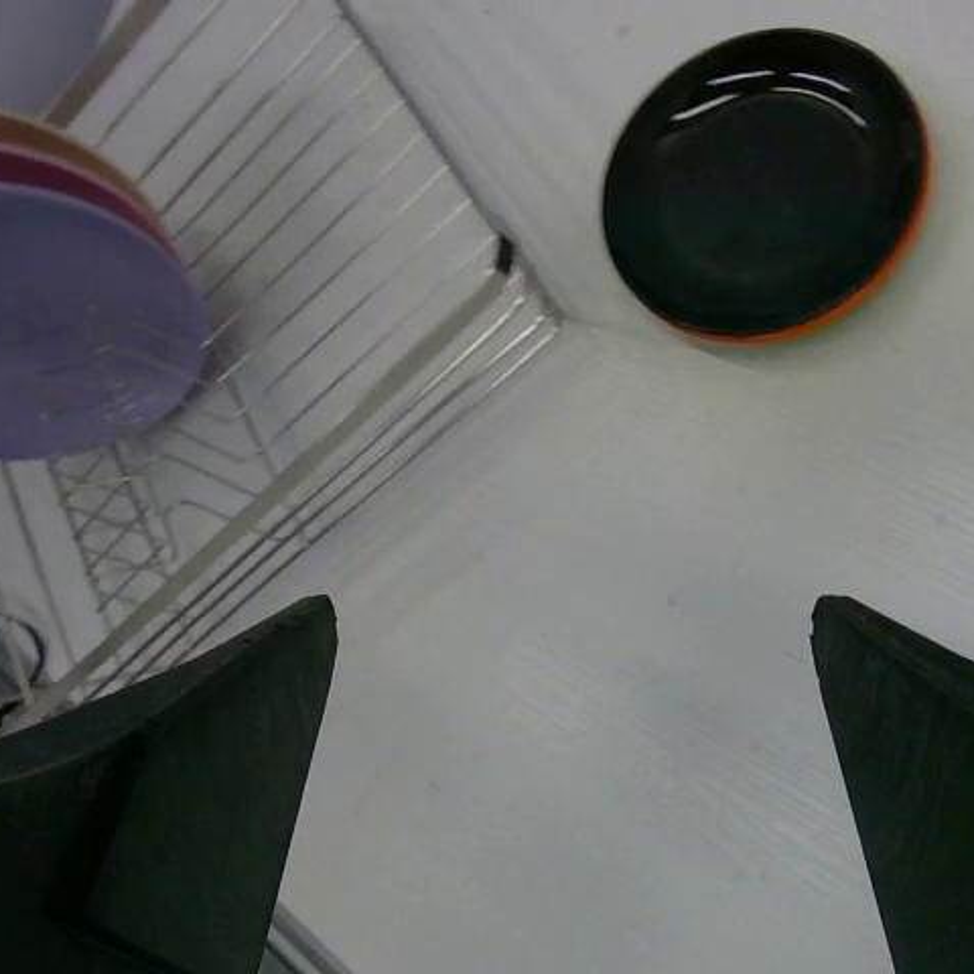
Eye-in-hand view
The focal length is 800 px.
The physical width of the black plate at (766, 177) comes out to 15cm.
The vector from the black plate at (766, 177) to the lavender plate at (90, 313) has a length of 38cm.
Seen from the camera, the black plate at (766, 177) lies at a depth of 38cm.
